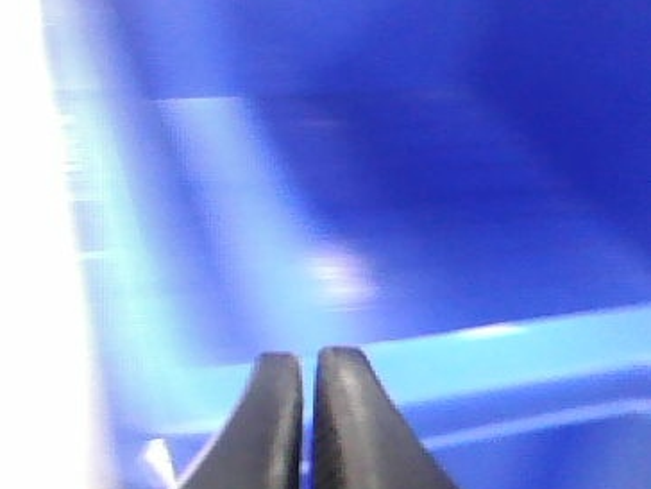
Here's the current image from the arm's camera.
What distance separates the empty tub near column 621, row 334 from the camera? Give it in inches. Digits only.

7.6

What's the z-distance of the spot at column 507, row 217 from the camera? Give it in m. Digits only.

0.569

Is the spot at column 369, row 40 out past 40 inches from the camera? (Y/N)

N.

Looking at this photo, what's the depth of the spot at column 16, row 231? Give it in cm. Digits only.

47.2

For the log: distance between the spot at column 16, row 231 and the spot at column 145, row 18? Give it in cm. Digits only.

19.7

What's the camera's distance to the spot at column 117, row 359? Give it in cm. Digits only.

20.1

